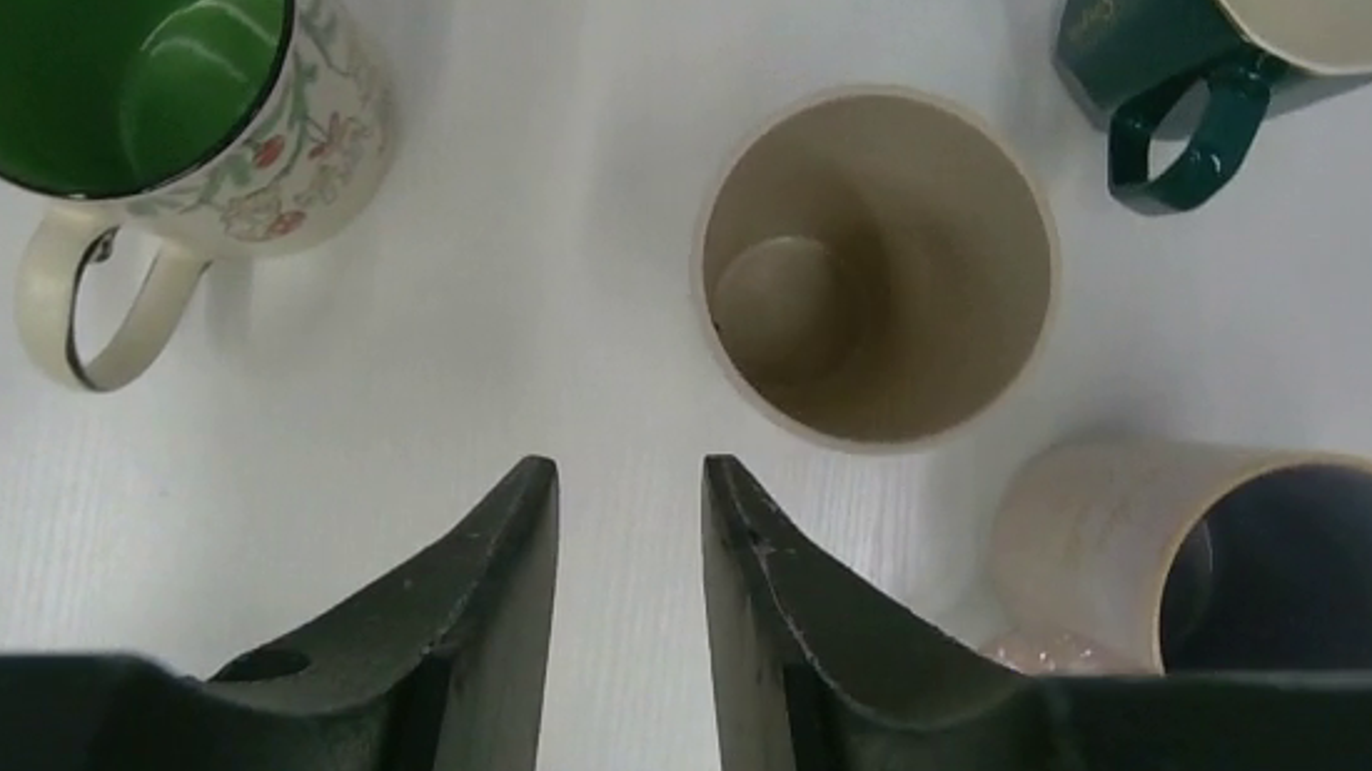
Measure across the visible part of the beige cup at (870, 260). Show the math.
Real span ≈ 8.5 cm
Edges: (776, 123), (977, 415)
Span in the image = sqrt((977 - 776)^2 + (415 - 123)^2) = 354 px
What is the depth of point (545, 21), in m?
0.36
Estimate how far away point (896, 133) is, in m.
0.25
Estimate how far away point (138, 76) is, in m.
0.33
